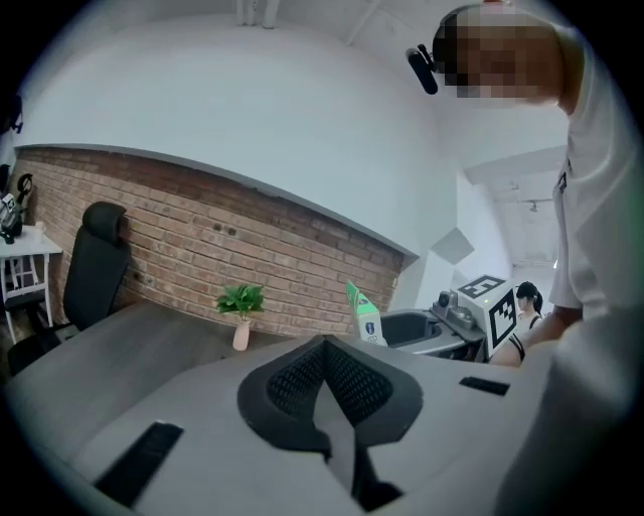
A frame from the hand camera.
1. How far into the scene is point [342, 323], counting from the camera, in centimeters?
Point [342, 323] sits about 89.7 cm away.
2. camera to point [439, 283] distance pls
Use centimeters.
Estimated at 92.0 cm.
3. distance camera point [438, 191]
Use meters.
Looks like 0.857 m.
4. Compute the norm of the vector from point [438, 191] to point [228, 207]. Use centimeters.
About 130.1 cm, straight-line.
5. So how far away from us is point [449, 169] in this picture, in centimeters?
79.0 cm or so.
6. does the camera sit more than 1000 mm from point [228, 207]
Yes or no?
no
